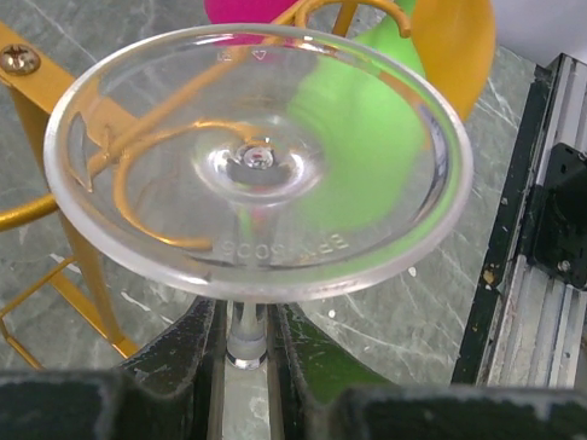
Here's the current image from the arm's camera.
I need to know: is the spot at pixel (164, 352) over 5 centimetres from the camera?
Yes
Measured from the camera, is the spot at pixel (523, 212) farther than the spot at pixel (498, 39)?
No
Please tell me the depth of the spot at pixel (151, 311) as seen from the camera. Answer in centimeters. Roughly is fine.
42
